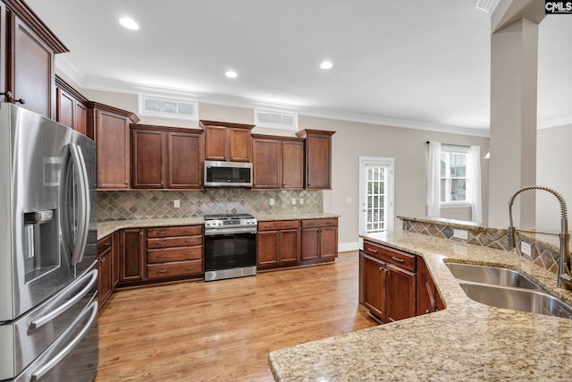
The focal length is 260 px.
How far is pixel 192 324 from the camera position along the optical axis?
2.68 metres

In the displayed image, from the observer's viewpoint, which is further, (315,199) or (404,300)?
(315,199)

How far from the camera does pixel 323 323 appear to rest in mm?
2676

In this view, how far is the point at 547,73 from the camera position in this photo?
3732 millimetres

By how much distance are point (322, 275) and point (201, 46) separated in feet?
11.6

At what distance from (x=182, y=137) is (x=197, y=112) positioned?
0.66 meters

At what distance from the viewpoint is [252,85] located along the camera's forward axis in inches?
162

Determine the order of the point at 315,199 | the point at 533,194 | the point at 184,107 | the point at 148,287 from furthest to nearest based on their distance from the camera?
the point at 315,199, the point at 184,107, the point at 148,287, the point at 533,194

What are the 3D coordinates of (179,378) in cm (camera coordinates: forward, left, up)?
(191, 78, -137)

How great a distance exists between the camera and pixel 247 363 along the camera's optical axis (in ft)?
6.82

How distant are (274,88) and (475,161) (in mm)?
5969

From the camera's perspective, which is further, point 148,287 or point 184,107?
point 184,107

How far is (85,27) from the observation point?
262cm

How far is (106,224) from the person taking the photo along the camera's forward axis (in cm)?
351

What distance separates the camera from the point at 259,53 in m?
3.13

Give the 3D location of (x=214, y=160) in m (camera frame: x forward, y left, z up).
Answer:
(4.21, 1.14, 0.49)

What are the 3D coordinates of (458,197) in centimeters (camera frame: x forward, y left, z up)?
(693, -457, -17)

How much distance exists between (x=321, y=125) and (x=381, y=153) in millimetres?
1625

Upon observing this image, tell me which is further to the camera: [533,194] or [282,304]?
[282,304]

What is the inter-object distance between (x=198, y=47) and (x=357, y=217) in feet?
14.3

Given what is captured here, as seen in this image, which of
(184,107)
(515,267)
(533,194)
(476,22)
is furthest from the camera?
(184,107)

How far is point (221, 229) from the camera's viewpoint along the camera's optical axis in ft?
12.9

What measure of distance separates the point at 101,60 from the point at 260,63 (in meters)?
1.99
